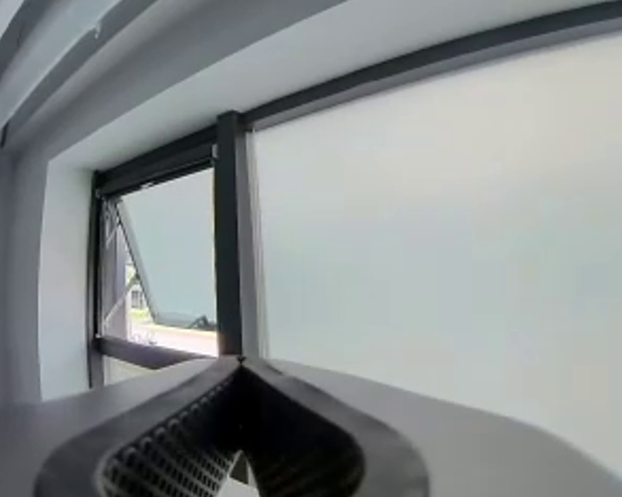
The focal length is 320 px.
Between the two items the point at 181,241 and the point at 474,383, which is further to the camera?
the point at 181,241

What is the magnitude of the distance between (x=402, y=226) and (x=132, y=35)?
1.007 meters

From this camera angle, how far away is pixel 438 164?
81.7 centimetres

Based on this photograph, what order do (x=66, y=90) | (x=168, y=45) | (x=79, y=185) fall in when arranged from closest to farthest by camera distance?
(x=168, y=45) → (x=66, y=90) → (x=79, y=185)

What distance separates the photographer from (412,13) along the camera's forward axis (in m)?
0.605

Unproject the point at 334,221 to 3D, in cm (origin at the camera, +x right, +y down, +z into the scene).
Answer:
(6.8, -7.5, 93.4)

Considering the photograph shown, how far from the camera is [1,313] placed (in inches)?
53.32

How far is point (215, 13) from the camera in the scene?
692mm

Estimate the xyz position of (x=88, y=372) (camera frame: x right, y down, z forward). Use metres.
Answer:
(-1.012, 0.633, 1.266)

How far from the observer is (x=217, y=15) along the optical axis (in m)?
0.690

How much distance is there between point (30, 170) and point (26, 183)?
0.078m

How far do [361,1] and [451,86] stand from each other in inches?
14.48

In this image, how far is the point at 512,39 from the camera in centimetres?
66.5

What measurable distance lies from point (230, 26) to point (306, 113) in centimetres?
36.4

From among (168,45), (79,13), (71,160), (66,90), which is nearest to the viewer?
(79,13)

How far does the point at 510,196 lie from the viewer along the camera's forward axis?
74.8 centimetres

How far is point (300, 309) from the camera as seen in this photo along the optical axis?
38.43 inches

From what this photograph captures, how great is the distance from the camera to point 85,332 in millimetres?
1271

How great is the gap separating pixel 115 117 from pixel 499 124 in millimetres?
1146

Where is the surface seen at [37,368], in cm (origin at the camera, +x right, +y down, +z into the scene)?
(-116.4, 59.1, 108.4)

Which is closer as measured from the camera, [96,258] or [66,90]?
[66,90]

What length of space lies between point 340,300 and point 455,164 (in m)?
0.472

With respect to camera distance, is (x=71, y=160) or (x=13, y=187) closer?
(x=71, y=160)
